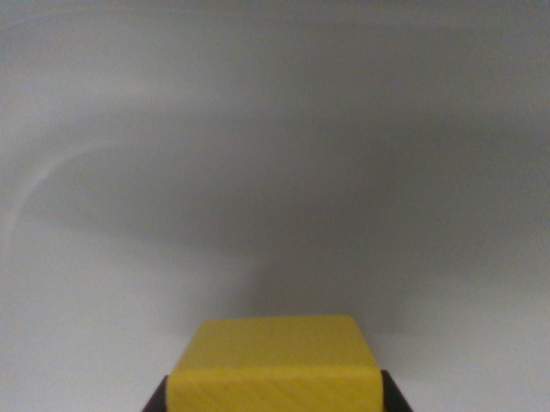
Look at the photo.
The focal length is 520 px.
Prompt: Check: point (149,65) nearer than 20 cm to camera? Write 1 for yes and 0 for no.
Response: 1

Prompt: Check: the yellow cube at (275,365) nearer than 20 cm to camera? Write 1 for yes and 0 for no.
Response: 1

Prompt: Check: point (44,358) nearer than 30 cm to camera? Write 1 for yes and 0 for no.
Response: 1

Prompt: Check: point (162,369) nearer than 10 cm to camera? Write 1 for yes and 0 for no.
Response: 0

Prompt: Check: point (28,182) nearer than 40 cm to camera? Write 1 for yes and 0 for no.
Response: 1

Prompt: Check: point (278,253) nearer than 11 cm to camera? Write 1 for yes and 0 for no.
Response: 0

